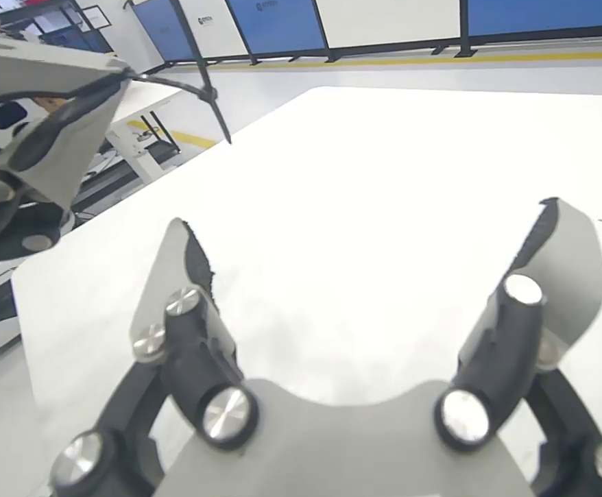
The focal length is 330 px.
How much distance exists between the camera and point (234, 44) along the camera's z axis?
3524 millimetres

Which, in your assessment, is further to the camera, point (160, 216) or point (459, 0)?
point (459, 0)

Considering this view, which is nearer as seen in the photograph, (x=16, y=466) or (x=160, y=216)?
(x=160, y=216)

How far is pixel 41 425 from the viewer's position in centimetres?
27.8

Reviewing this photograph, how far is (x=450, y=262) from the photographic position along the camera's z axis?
9.24 inches

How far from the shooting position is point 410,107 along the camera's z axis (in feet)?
1.417

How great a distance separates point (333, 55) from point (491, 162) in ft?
9.976

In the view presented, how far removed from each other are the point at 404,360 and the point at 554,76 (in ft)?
6.596

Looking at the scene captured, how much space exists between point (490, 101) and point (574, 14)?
201.2cm

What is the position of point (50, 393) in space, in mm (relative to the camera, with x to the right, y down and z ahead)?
(-191, 109, 298)

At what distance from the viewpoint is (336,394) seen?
0.683 ft

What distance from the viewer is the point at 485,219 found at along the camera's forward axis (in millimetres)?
246

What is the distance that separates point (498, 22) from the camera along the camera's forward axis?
165.1 cm

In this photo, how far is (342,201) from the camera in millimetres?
335

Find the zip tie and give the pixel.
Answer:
(209, 92)

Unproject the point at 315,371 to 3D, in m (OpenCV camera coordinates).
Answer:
(0.014, 0.081, 0.224)

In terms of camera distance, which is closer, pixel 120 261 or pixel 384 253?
pixel 384 253

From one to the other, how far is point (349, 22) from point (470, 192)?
2.865 m
